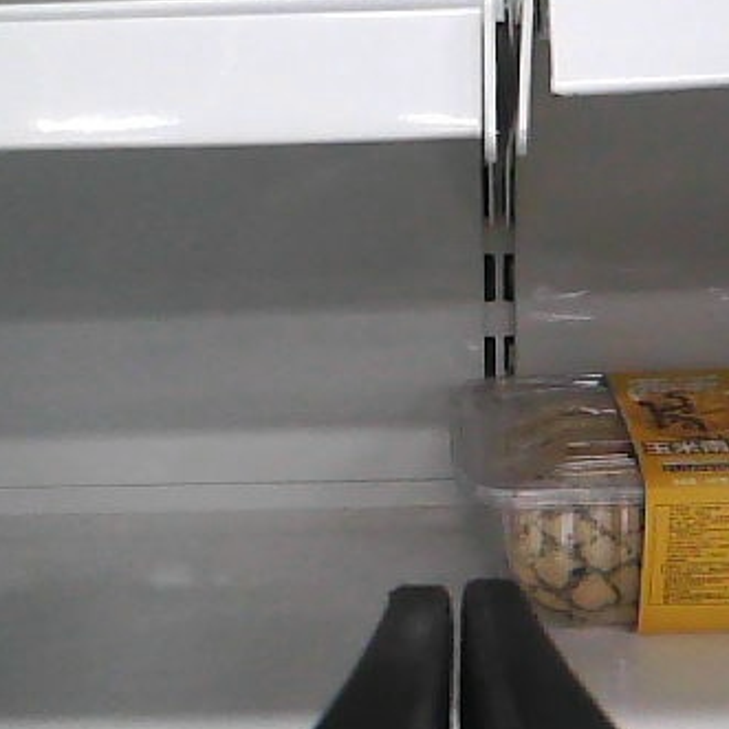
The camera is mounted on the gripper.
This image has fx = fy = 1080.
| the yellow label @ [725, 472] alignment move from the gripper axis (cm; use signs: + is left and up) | -12.8, -13.8 |
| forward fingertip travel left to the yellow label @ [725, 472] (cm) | 33.8 |
